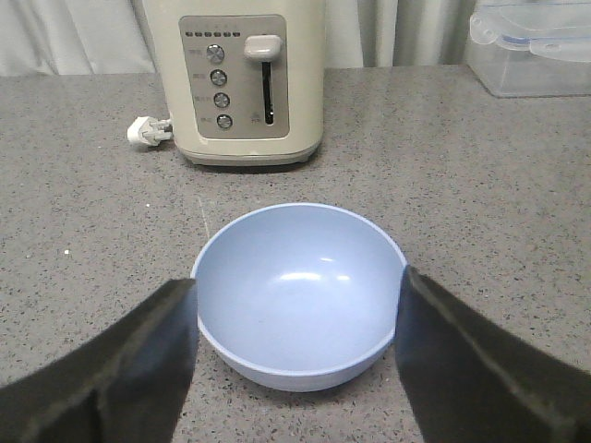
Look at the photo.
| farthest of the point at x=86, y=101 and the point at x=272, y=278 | The point at x=86, y=101 |
